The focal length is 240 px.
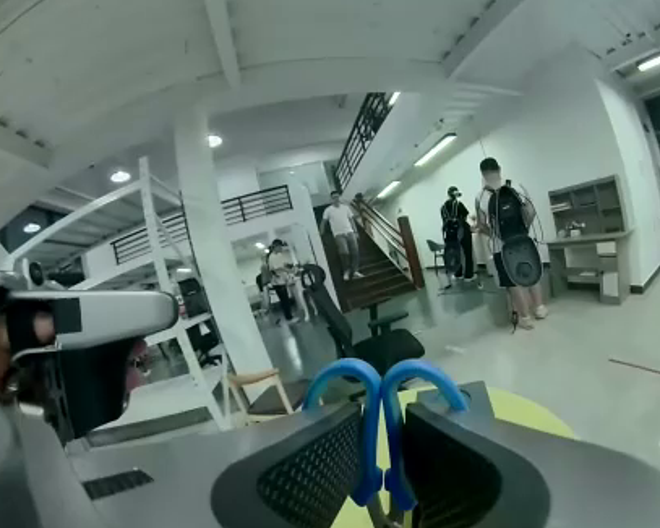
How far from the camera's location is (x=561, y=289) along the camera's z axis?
200.1 cm

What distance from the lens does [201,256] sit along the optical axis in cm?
163.2

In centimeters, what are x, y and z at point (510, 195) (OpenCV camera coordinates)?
(147.5, -61.7, 165.3)

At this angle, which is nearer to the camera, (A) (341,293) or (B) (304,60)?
(B) (304,60)

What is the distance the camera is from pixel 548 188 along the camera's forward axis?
2052 mm

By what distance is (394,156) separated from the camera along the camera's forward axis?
3821 millimetres

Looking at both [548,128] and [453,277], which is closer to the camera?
[548,128]

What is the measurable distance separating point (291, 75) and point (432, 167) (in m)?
3.318

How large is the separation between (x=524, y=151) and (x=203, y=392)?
3840 mm

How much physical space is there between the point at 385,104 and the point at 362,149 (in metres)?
1.226

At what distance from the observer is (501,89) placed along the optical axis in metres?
1.999

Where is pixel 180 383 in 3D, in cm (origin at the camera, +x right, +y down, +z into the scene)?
(-105.9, 78.3, 151.6)

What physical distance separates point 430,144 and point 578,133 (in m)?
2.582

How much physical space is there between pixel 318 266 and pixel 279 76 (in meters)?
1.520

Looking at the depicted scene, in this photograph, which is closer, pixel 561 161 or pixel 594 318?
pixel 594 318

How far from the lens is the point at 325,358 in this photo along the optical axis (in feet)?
7.195

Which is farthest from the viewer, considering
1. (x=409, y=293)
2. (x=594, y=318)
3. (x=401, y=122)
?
(x=409, y=293)

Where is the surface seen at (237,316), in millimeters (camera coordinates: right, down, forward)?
(-641, 351, 1666)

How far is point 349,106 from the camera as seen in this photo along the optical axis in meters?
5.118

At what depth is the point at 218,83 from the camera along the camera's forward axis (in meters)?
1.642

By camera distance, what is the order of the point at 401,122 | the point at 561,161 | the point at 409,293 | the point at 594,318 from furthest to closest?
the point at 409,293 → the point at 401,122 → the point at 561,161 → the point at 594,318

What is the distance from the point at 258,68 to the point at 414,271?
3215 mm

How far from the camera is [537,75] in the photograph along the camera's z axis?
1.746 metres
